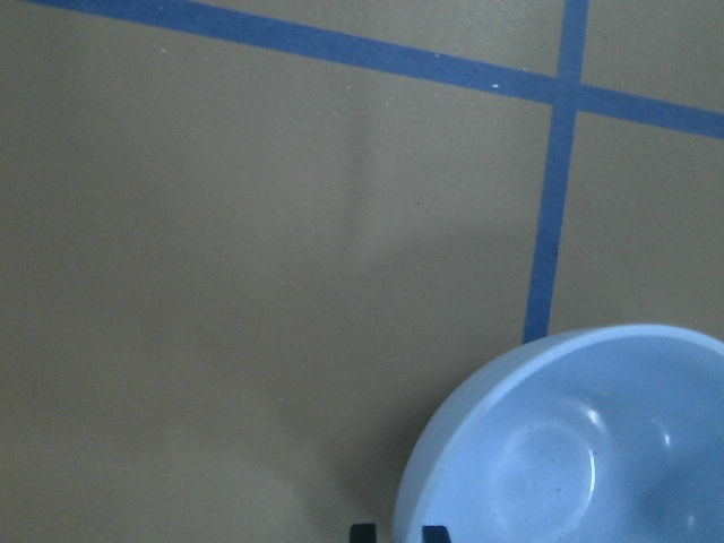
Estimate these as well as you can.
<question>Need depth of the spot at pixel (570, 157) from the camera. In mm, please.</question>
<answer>196 mm.</answer>
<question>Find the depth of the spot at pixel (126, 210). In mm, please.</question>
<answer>166 mm.</answer>
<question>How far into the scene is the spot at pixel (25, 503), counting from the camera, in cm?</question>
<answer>16.6 cm.</answer>
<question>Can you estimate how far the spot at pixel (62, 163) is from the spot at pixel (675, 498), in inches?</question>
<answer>9.3 in.</answer>
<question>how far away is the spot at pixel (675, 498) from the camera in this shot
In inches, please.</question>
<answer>7.3 in.</answer>
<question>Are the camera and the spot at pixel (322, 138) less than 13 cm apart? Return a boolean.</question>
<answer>False</answer>
